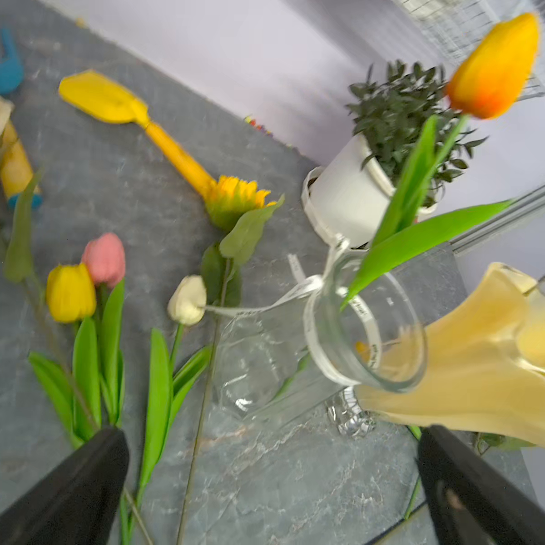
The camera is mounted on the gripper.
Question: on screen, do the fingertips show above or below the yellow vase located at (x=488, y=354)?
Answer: below

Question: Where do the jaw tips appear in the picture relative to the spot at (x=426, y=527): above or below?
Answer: above

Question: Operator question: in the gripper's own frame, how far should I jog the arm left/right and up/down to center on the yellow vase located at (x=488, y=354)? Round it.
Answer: 16 centimetres to the right, 7 centimetres down

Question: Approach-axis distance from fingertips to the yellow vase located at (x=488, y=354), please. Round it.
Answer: 11 centimetres

